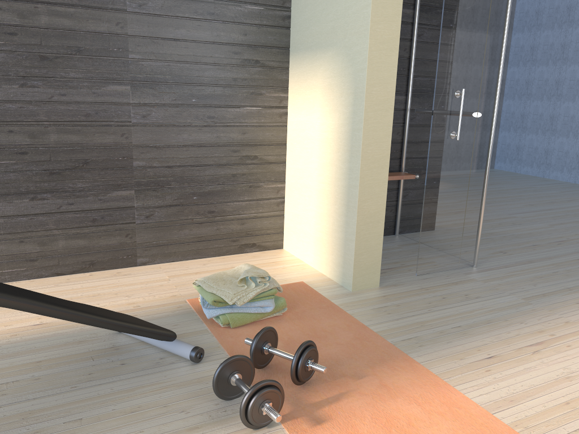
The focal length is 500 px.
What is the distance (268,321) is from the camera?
2481 mm

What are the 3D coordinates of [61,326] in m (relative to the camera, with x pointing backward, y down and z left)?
(-2.36, 0.52, 1.07)

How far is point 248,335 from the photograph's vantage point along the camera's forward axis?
7.64 ft

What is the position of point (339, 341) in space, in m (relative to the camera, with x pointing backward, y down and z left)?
(-2.31, 0.57, -0.23)

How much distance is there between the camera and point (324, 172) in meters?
3.06

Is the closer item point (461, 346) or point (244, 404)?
point (244, 404)

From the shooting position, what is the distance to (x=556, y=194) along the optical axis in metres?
6.19

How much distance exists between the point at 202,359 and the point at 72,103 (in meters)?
1.66

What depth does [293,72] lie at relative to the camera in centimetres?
330

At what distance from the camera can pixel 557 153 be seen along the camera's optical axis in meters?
7.31

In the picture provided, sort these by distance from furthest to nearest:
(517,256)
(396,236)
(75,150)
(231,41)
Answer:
(396,236) > (517,256) > (231,41) > (75,150)

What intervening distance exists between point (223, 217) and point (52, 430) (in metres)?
1.90

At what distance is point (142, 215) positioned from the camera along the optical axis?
313cm

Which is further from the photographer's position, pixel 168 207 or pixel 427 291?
pixel 168 207

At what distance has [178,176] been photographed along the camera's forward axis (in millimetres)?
3177

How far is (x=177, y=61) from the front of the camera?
3.01 meters

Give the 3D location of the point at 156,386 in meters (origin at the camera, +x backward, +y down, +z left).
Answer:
(-1.91, 0.65, 0.51)

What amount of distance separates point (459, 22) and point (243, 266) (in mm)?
1839

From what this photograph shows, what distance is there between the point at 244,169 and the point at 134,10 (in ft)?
3.79

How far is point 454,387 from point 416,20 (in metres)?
2.75

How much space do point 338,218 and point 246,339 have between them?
1.12 m

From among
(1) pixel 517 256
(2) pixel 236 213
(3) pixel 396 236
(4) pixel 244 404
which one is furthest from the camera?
(3) pixel 396 236

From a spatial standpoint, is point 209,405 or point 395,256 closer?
point 209,405
